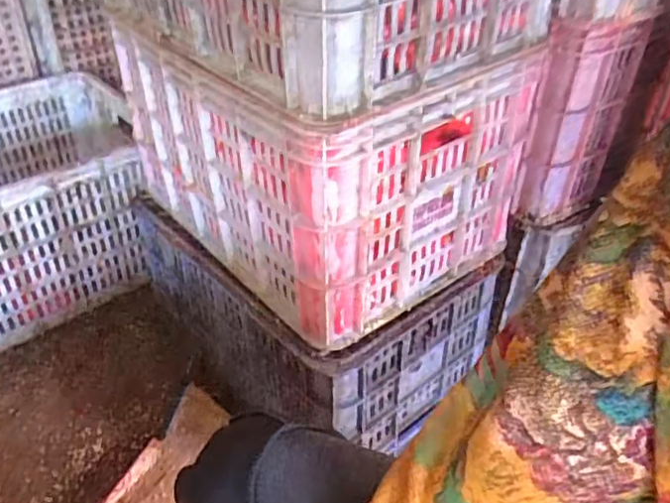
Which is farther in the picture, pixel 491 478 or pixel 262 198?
pixel 262 198

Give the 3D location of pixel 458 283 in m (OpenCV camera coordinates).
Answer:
(0.156, 0.040, 0.778)

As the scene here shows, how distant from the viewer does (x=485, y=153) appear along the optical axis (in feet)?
2.27

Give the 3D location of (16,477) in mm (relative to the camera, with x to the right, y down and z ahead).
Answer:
(-426, 302, 802)

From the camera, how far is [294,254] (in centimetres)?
63.1

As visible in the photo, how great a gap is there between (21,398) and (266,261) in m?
0.47

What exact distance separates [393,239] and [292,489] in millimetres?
322

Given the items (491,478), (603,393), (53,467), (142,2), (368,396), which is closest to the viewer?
(603,393)

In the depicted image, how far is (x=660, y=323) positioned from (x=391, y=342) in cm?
48.5

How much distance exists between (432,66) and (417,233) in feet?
0.60

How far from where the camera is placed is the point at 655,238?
23.2 cm

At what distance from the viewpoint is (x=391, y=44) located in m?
0.53

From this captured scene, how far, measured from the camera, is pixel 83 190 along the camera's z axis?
81.6cm

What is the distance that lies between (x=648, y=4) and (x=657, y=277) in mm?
653

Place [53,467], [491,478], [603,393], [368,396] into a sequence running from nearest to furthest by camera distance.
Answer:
[603,393] < [491,478] < [368,396] < [53,467]

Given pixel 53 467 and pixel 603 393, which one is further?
pixel 53 467

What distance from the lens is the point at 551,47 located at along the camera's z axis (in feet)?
2.30

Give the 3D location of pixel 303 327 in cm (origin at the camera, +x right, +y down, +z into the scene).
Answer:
(-3.6, 8.7, 69.1)

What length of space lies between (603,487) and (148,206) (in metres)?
0.70

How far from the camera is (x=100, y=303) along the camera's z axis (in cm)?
94.7

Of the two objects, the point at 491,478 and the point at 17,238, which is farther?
the point at 17,238

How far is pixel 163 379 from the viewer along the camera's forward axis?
0.91 m

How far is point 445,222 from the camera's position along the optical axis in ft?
2.32
